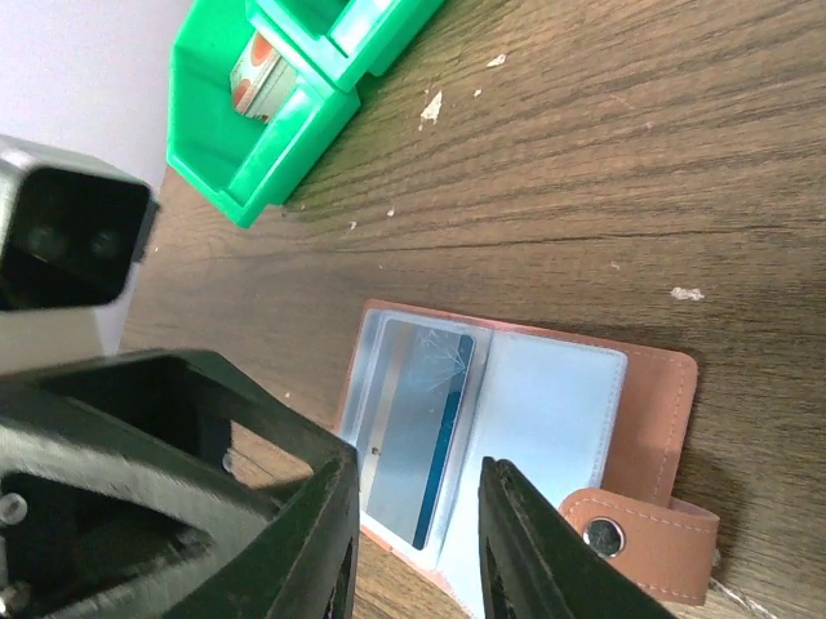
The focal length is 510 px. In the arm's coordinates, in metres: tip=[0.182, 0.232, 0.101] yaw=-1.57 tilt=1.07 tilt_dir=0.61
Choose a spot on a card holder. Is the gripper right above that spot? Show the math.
Card holder: pixel (633, 390)
Spot straight below the gripper: (579, 494)
Gap right in the image ≈ 0.007 m
Gap up in the image ≈ 0.031 m
Image right, in the arm's axes = (cos(yaw), sin(yaw)) = (cos(-1.57), sin(-1.57)) = (0.001, -1.000)
Image up, in the arm's axes = (-sin(yaw), cos(yaw)) = (1.000, 0.001)
Move = gap right × image right + gap up × image up = 0.007 × (0.001, -1.000) + 0.031 × (1.000, 0.001) = (0.031, -0.007) m
Target = tip + move = (0.182, 0.232) + (0.031, -0.007) = (0.213, 0.225) m
Length of the move = √(0.031² + (-0.007)²) = 0.032 m
Lined up (within 0.02 m)? 0.032 ≥ 0.02, so no
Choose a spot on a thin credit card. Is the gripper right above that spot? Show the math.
Thin credit card: pixel (414, 400)
Spot straight below the gripper: (579, 494)
Gap right in the image ≈ -0.081 m
Gap up in the image ≈ 0.038 m
Image right, in the arm's axes = (cos(yaw), sin(yaw)) = (cos(-1.57), sin(-1.57)) = (0.001, -1.000)
Image up, in the arm's axes = (-sin(yaw), cos(yaw)) = (1.000, 0.001)
Move = gap right × image right + gap up × image up = -0.081 × (0.001, -1.000) + 0.038 × (1.000, 0.001) = (0.038, 0.081) m
Target = tip + move = (0.182, 0.232) + (0.038, 0.081) = (0.220, 0.313) m
Length of the move = √(0.038² + 0.081²) = 0.089 m
Lined up (within 0.02 m)? 0.089 ≥ 0.02, so no
